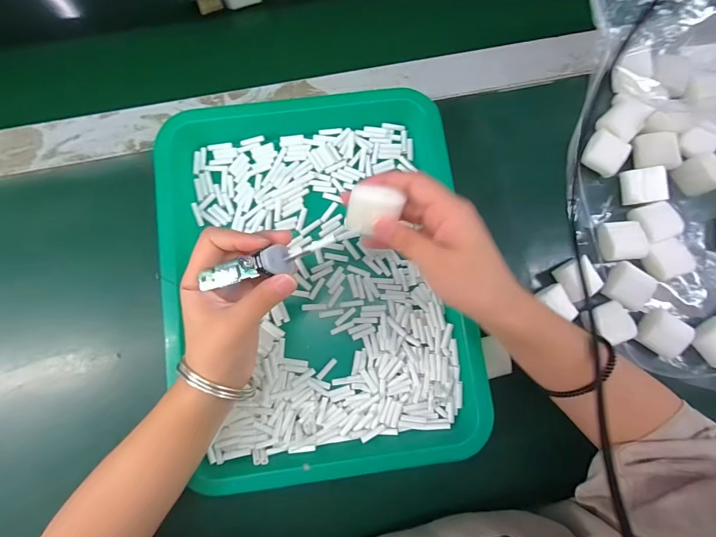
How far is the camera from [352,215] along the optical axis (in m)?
0.239

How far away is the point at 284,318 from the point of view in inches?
12.63

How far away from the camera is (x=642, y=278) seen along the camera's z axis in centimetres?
32.6

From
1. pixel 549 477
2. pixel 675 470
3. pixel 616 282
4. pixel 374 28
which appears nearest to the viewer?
pixel 675 470

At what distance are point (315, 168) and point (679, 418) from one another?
345 mm

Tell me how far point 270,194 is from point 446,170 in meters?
0.166

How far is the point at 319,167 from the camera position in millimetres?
341

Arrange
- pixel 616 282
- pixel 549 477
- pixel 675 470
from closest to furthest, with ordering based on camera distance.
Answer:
pixel 675 470, pixel 549 477, pixel 616 282

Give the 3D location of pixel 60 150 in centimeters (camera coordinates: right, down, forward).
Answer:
(-28.9, -11.5, 34.1)

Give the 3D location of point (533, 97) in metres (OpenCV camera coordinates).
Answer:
(0.183, -0.178, 0.365)

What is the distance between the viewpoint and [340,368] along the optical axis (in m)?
0.317

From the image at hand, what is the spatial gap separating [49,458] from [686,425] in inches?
28.21

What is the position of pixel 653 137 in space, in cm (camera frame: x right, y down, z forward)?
(29.4, -13.0, 34.9)

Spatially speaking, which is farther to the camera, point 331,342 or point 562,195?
point 562,195

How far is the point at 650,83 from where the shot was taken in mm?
346

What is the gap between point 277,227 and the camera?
1.094ft

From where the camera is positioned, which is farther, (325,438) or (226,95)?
(226,95)

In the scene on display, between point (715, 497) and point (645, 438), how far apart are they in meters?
0.046

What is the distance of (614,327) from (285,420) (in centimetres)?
31.2

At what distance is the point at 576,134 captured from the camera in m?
0.351

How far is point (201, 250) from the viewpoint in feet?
0.760

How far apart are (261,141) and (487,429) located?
328 mm

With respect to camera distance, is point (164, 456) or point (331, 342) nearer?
point (164, 456)
